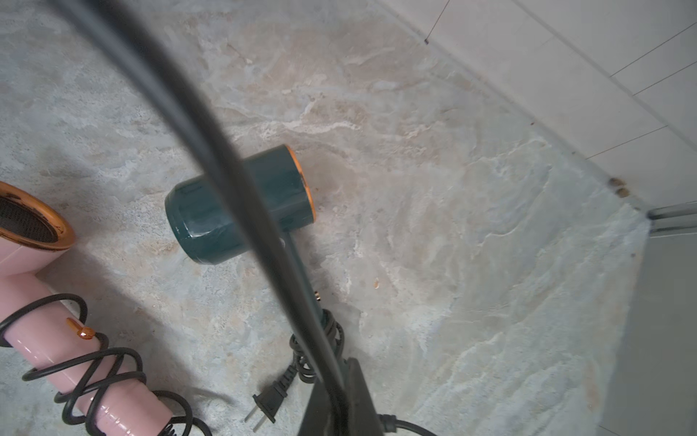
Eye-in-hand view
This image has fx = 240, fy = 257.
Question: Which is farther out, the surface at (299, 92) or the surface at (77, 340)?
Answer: the surface at (299, 92)

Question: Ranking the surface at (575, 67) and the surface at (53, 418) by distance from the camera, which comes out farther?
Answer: the surface at (575, 67)

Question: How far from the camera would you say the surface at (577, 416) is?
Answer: 12.1in

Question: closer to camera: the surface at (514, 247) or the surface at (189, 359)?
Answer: the surface at (189, 359)

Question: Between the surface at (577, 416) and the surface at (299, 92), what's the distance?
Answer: 20.3in

